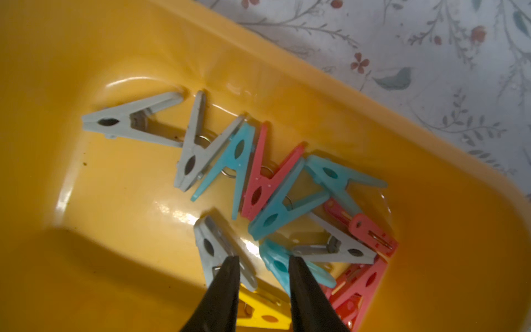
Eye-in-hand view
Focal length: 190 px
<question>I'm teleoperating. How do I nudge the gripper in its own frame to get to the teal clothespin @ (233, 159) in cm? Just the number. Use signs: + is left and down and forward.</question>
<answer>[1.9, -3.8, 4.0]</answer>
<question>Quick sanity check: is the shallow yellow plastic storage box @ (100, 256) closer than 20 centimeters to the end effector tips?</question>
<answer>Yes.</answer>
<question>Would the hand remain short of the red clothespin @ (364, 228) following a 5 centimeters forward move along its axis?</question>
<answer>No.</answer>
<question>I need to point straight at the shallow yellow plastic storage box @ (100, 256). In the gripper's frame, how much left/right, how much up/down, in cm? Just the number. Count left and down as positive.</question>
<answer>[11.0, 2.0]</answer>
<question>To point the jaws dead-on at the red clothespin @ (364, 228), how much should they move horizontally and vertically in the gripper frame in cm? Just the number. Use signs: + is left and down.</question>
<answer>[-6.0, -0.4]</answer>
